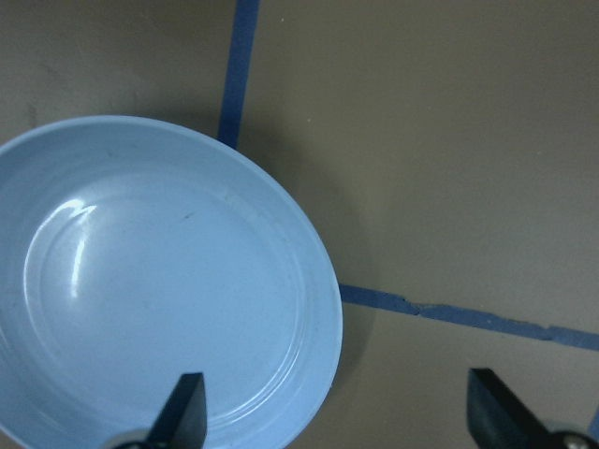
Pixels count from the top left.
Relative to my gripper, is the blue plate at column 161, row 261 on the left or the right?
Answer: left
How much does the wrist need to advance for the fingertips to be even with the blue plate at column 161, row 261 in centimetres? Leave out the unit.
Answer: 6.5
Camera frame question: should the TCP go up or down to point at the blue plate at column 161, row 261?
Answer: up
